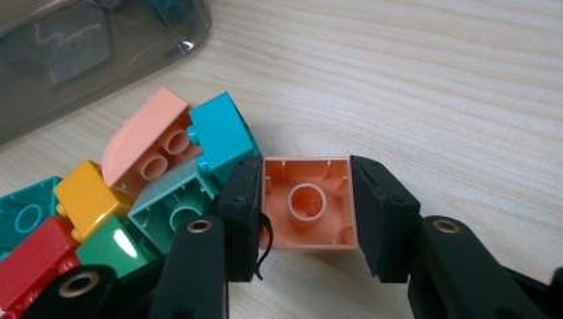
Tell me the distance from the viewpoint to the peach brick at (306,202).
9.7 centimetres
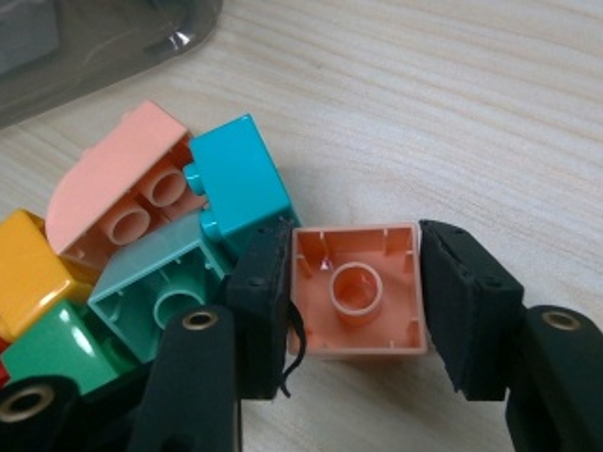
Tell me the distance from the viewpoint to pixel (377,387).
11.2 centimetres
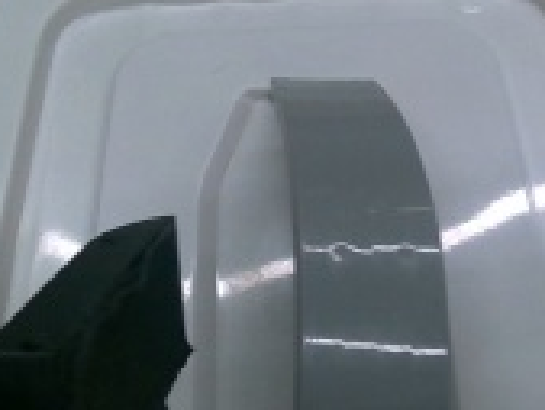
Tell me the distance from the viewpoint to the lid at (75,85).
18.7 centimetres
